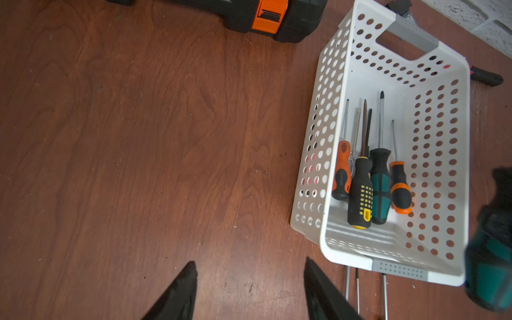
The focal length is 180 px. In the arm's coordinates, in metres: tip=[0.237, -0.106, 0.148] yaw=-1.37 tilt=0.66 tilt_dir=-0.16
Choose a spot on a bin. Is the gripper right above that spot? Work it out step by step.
Bin: at (324, 124)
Spot straight below the gripper: (220, 225)
Error right in the image ≈ 0.119 m
Error up in the image ≈ 0.115 m
Image right, in the arm's axes = (cos(yaw), sin(yaw)) = (cos(-1.37), sin(-1.37)) = (0.199, -0.980)
Image up, in the arm's axes = (-sin(yaw), cos(yaw)) = (0.980, 0.199)
Move = error right · image right + error up · image up = 0.119 · (0.199, -0.980) + 0.115 · (0.980, 0.199) = (0.136, -0.094) m
Goal = tip + move = (0.237, -0.106) + (0.136, -0.094) = (0.373, -0.200) m
Length of the move = √(0.136² + (-0.094)²) = 0.165 m
Lined up (within 0.02 m)? 0.165 ≥ 0.02, so no
